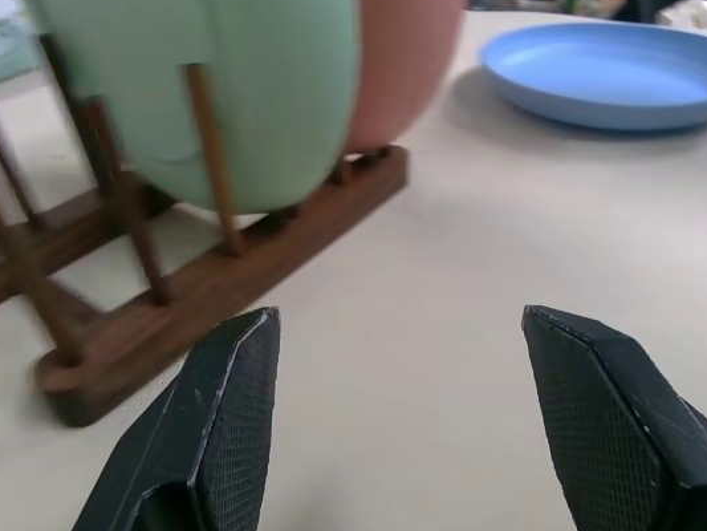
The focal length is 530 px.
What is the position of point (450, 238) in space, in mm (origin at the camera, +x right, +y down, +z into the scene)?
(47, -13, 256)

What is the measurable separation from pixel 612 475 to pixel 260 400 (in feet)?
0.180

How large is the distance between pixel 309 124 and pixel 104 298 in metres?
0.126

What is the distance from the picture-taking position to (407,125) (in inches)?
10.32

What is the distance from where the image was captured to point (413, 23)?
8.12 inches

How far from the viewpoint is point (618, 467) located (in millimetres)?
68

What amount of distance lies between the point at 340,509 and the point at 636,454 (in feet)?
0.318

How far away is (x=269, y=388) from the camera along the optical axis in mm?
99

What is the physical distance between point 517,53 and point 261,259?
326mm

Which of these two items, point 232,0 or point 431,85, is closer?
point 232,0

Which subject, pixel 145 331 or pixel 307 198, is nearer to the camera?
pixel 145 331

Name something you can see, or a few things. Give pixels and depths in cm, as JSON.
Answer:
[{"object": "rack", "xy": [210, 292], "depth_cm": 20.4}]

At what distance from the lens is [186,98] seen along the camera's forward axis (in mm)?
187

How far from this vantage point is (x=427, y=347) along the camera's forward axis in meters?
0.198

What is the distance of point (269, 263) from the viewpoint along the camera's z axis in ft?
0.742

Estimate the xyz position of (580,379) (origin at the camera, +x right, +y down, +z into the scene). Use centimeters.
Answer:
(3.4, 1.7, 7.9)

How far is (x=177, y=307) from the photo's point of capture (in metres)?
0.195

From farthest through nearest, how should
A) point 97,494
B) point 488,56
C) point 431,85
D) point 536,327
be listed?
1. point 488,56
2. point 431,85
3. point 536,327
4. point 97,494
